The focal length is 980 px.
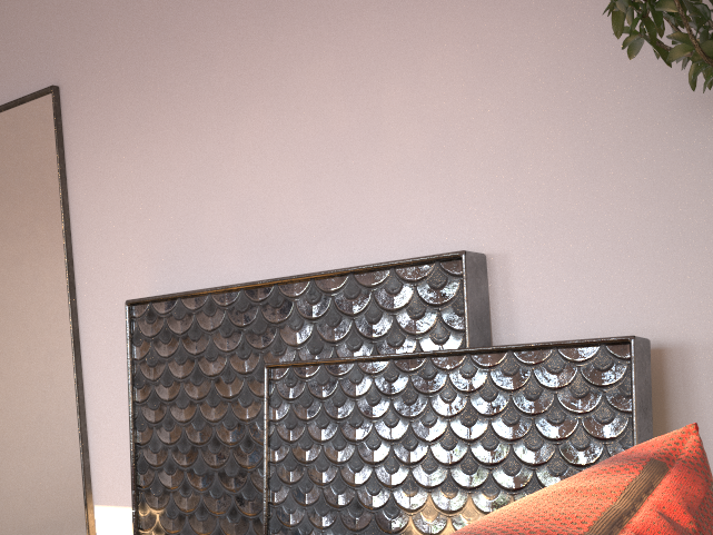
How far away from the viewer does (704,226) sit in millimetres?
2060

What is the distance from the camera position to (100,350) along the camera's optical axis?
3296mm

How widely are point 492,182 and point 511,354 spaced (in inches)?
17.7

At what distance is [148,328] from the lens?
301 cm

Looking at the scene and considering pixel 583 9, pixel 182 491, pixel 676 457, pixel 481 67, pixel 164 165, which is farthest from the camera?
pixel 164 165

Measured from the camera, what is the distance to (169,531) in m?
2.90

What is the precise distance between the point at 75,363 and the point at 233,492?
0.91 metres

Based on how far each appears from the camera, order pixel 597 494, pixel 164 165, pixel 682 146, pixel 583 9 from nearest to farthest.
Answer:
pixel 597 494
pixel 682 146
pixel 583 9
pixel 164 165

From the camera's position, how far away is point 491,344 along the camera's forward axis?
236 centimetres

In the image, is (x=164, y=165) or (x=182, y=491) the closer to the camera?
(x=182, y=491)

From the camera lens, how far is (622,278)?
7.11 feet

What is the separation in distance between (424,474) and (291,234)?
84cm

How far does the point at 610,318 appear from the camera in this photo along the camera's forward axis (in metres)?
2.18

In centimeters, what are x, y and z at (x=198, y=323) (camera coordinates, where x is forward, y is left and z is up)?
(288, 46, -16)

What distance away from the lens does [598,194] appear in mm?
2205

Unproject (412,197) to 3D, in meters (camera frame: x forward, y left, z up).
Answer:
(2.52, -0.14, 0.18)

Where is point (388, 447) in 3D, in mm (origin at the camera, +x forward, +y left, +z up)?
(2316, -77, -428)

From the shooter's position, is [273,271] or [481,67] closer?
[481,67]

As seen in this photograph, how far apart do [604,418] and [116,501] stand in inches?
73.8

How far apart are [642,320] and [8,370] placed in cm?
242

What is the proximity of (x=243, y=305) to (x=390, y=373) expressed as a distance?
60 centimetres

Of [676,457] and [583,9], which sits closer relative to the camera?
[676,457]

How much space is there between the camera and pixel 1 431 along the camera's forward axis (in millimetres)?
3638
